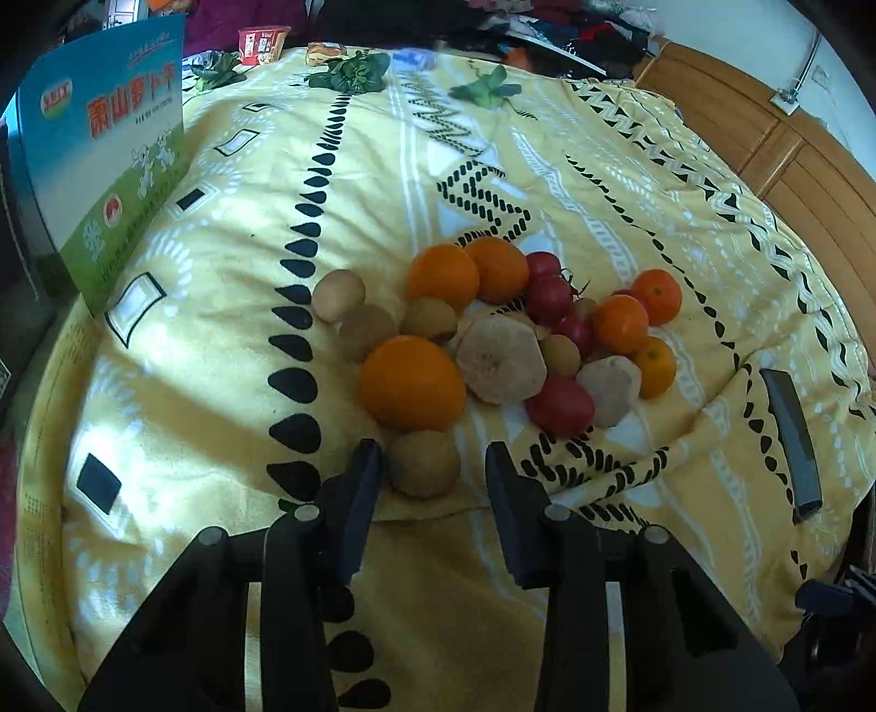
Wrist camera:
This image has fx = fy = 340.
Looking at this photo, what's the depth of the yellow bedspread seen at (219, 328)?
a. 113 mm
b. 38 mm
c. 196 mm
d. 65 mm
a
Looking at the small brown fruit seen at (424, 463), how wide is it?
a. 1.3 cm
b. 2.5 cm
b
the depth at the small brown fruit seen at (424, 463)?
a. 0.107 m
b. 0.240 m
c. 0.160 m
a
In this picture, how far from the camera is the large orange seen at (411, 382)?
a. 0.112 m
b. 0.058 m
a
